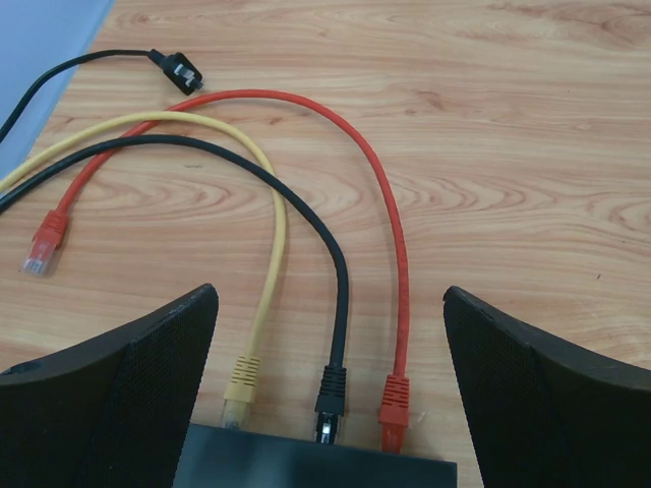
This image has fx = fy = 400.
**Question:** Straight-line distance, gripper fingertips to the black switch at pixel column 315, row 470 in centimetres? No need to be exact. Return JSON.
**Answer:** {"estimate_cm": 7}

**Question:** Compute the distance from the fingertips to the black connector at pixel column 179, row 73. (Unit: centimetres) No need to be exact. Return JSON.
**Answer:** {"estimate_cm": 23}

